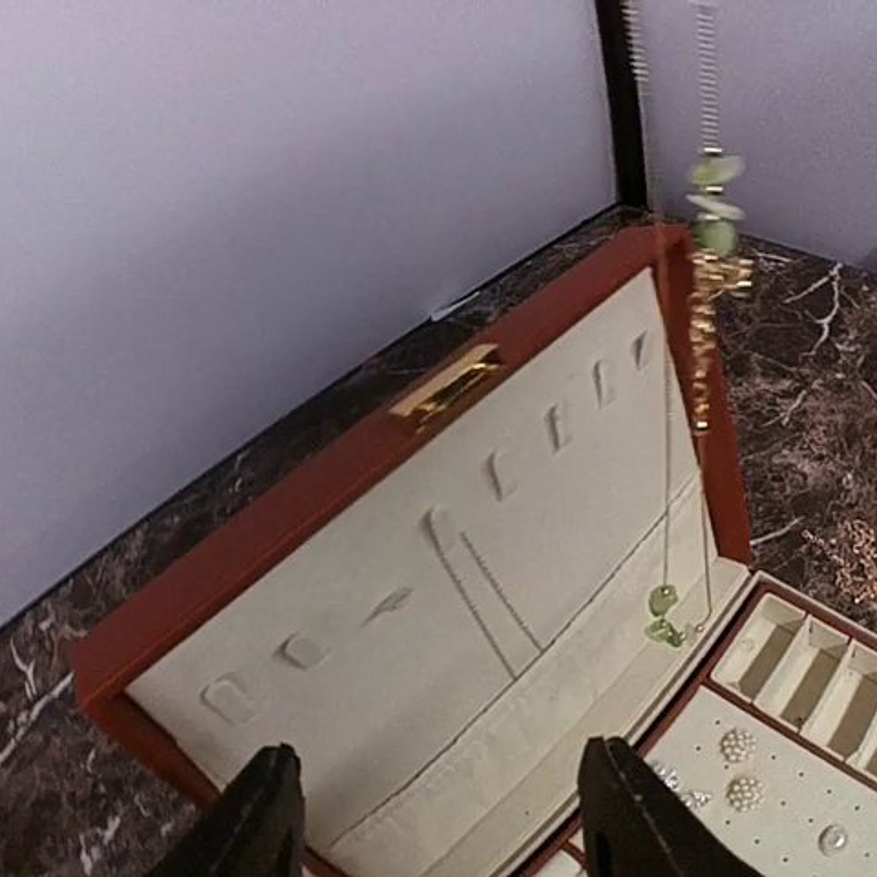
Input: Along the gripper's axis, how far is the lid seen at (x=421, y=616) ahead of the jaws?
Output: 3.3 in
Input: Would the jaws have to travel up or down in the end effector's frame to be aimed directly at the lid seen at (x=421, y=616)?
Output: down
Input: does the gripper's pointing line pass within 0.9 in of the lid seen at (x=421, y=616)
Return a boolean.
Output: false
